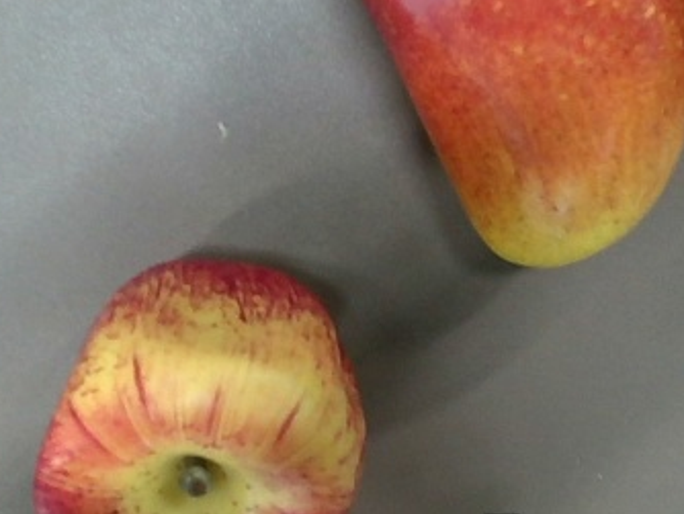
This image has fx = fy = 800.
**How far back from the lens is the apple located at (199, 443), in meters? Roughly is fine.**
0.15 meters

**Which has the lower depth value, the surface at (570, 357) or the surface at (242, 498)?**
The surface at (242, 498)

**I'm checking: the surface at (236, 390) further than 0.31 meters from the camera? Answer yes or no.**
No

